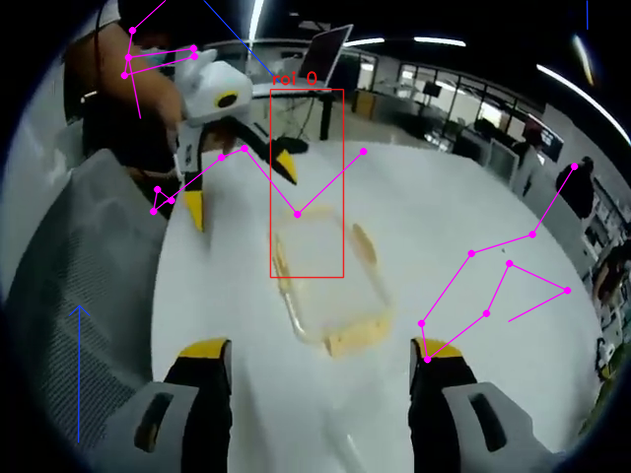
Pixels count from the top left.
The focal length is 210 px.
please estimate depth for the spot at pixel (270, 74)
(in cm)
369.1
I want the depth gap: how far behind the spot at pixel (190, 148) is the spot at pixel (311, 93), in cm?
29.7
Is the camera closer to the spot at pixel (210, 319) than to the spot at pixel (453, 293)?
Yes.
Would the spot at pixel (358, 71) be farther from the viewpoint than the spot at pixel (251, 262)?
Yes.
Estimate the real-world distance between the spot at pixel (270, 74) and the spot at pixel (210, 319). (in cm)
545.5
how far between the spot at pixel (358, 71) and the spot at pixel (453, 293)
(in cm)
579.7
